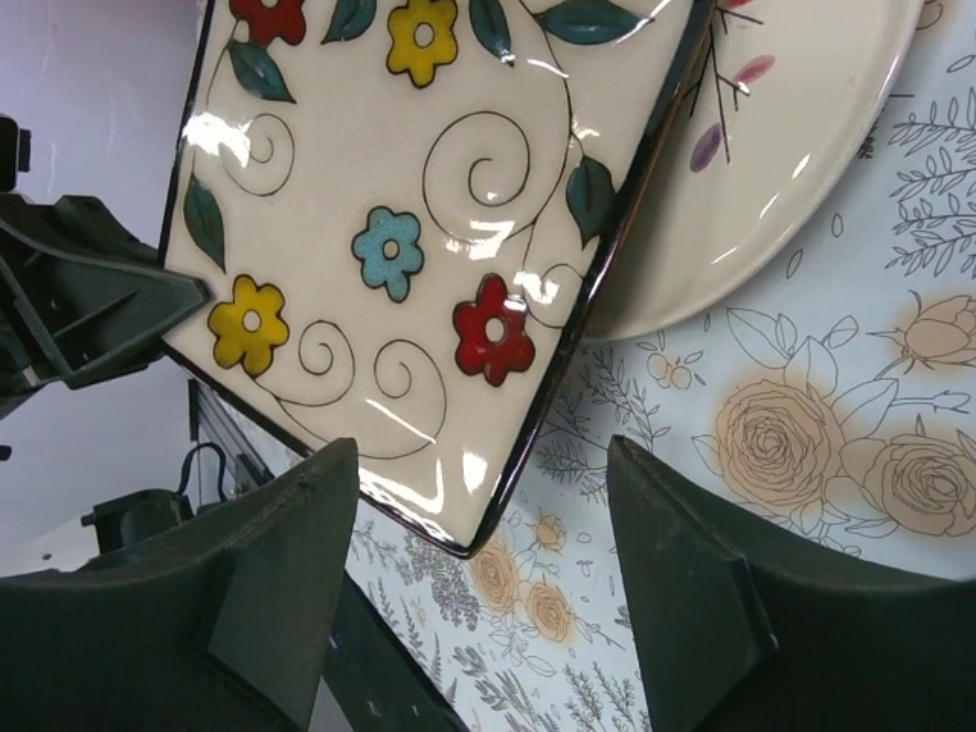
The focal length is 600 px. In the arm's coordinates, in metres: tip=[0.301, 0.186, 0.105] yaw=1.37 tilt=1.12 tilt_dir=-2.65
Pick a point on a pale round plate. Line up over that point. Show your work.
Pale round plate: at (798, 75)
Going straight down, the gripper lands at: (699, 411)
Error right in the image ≈ 0.034 m
Error up in the image ≈ 0.099 m
Image right, in the arm's axes = (cos(yaw), sin(yaw)) = (cos(1.37), sin(1.37)) = (0.199, 0.980)
Image up, in the arm's axes = (-sin(yaw), cos(yaw)) = (-0.980, 0.199)
Move = error right * image right + error up * image up = 0.034 * (0.199, 0.980) + 0.099 * (-0.980, 0.199) = (-0.090, 0.053) m
Goal = tip + move = (0.301, 0.186) + (-0.090, 0.053) = (0.211, 0.239) m
Length of the move = sqrt((-0.090)^2 + 0.053^2) = 0.104 m
Lined up before moving (within 0.02 m)? 0.104 >= 0.02, so no
